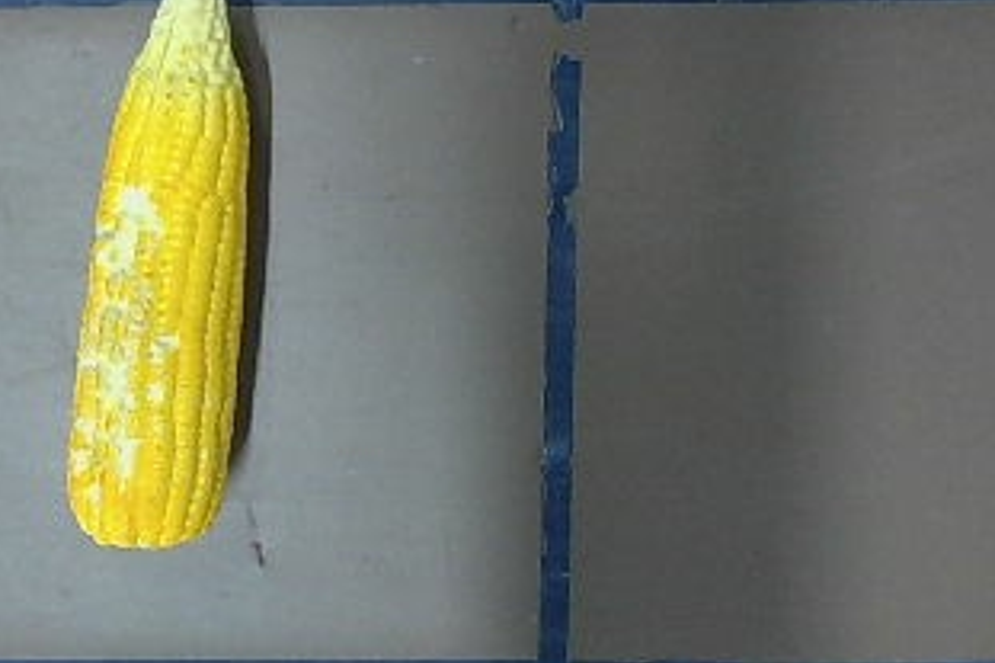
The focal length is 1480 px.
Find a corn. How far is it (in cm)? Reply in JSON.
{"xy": [158, 337], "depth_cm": 46.3}
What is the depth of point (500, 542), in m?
0.508
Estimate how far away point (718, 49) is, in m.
0.474
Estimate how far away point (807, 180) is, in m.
0.481
